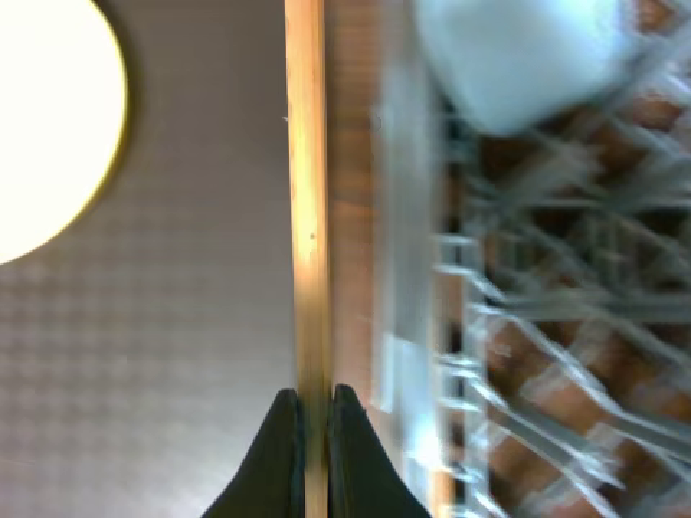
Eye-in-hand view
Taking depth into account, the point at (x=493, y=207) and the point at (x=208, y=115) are 16.8 centimetres apart.
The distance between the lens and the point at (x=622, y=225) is 25.0 centimetres.
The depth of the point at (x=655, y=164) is 25.3 centimetres.
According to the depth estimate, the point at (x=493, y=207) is 25.0 centimetres from the camera.
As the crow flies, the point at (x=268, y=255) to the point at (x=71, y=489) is 16.8 centimetres.
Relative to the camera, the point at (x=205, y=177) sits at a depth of 26.4 centimetres.
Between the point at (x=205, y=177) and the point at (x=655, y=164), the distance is 24.1 centimetres.
